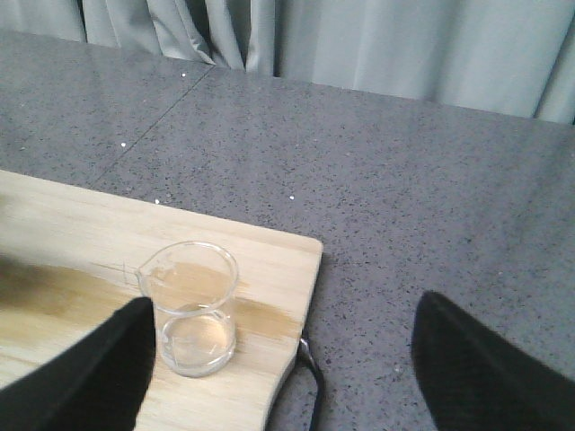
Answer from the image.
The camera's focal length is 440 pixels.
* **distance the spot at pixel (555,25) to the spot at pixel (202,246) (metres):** 0.48
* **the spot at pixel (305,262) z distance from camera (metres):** 0.32
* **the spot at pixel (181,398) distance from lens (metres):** 0.24
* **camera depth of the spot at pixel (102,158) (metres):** 0.43
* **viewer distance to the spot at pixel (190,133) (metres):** 0.48
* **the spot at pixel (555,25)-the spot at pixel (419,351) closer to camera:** spot at pixel (419,351)
